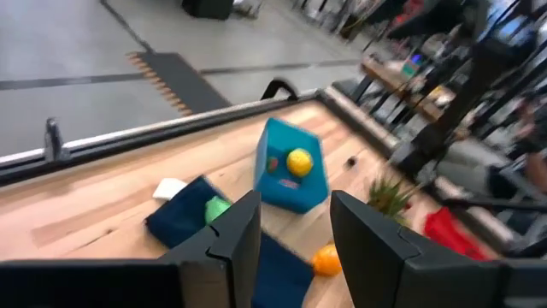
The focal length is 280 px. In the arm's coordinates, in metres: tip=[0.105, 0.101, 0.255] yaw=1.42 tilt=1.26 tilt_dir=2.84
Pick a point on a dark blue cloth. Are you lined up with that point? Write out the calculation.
Dark blue cloth: pixel (175, 222)
Spot straight below the gripper: below the picture
Gap right in the picture ≈ -0.036 m
Gap up in the picture ≈ 0.161 m
Picture right, in the arm's axes = (cos(yaw), sin(yaw)) = (cos(1.42), sin(1.42)) = (0.150, 0.989)
Picture up, in the arm's axes = (-sin(yaw), cos(yaw)) = (-0.989, 0.150)
Move = gap right * picture right + gap up * picture up = -0.036 * (0.150, 0.989) + 0.161 * (-0.989, 0.150) = (-0.165, -0.011) m
New position = tip + move = (0.105, 0.101) + (-0.165, -0.011) = (-0.060, 0.090) m
Length of the move = sqrt((-0.165)^2 + (-0.011)^2) = 0.165 m
Lined up (within 0.02 m)? 0.165 >= 0.02, so no
